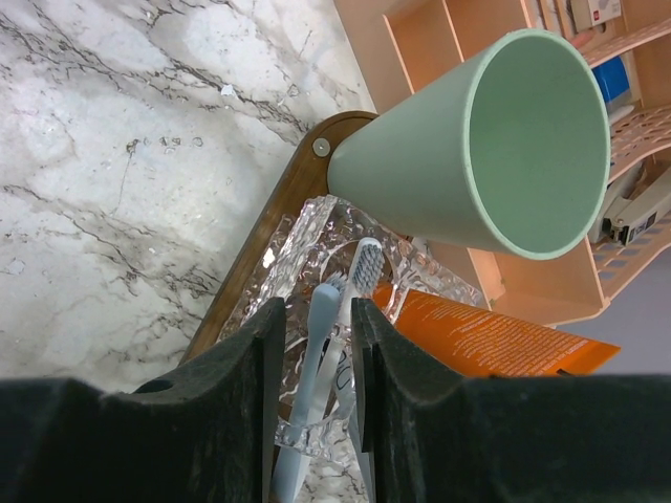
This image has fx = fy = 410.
Swiping the orange tube at pixel (493, 340) away from the gripper: left or right, from the camera's view?
A) right
B) left

A)

Swinging the camera to the right, is the orange tube at pixel (493, 340) lost from view later or earlier than the middle of the current shot?
A) later
B) earlier

A)

